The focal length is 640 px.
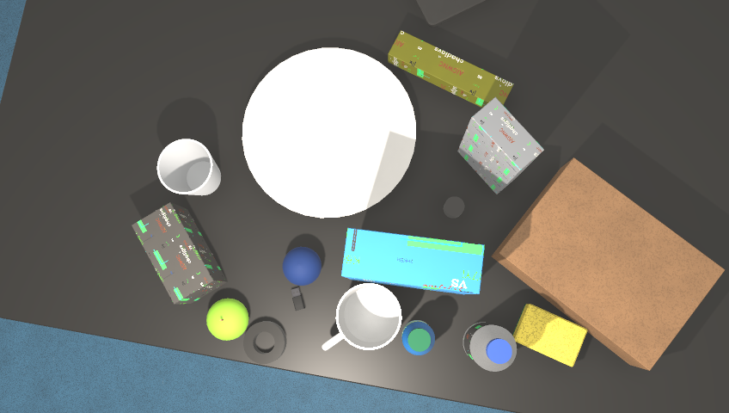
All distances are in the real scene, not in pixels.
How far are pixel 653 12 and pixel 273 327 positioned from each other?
752 millimetres

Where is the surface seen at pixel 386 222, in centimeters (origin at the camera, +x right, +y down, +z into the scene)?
(3.3, 2.4, 97.0)

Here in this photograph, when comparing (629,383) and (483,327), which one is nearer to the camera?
(483,327)

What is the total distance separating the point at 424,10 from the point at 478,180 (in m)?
0.278

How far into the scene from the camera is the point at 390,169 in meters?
0.966

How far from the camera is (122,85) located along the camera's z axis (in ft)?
3.353

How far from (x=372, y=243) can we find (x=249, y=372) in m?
0.963

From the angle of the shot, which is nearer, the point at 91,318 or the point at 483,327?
the point at 483,327

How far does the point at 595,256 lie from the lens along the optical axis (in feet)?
2.860

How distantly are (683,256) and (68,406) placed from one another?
1465 millimetres

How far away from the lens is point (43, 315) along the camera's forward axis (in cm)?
97.7

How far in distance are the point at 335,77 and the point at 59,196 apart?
46.8 cm

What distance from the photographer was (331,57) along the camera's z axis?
99.2 centimetres

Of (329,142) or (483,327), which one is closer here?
(483,327)

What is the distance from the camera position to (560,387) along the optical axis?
0.924 meters

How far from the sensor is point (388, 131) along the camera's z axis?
98.1 cm

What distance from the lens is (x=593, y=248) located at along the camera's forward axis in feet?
2.866

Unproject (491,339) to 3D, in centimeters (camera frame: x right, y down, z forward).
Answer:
(15.9, 16.7, 80.6)

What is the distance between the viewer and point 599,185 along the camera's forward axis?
0.885 meters

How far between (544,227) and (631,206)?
0.121m

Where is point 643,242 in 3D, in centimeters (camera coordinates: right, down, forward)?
(37.8, 4.8, 87.1)
